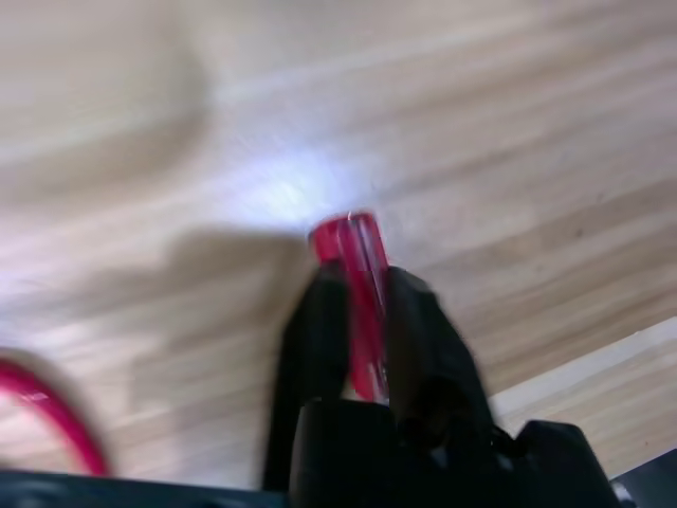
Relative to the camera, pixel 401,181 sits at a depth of 6 inches.
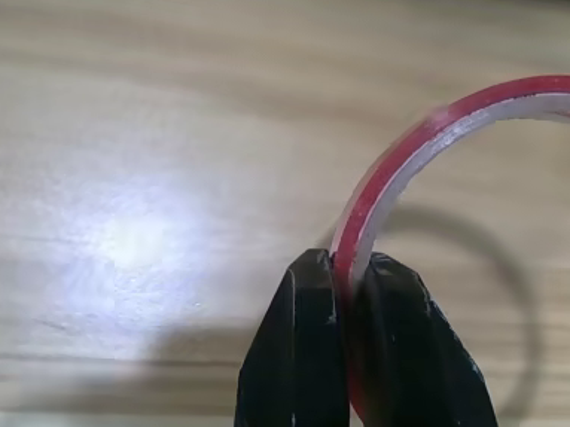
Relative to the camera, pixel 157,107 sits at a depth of 8 inches.
